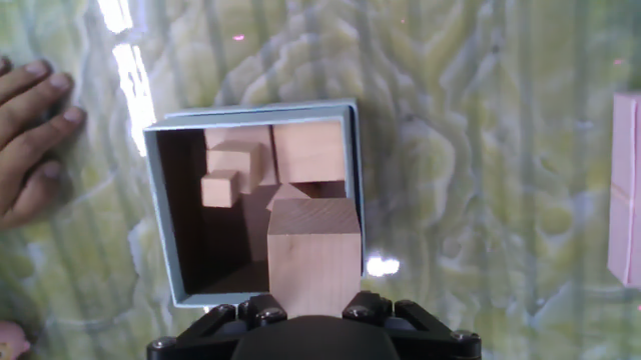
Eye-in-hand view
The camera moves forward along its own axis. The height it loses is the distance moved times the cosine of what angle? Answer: 20 degrees.
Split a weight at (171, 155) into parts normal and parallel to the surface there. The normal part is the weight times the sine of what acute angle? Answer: 1 degree.
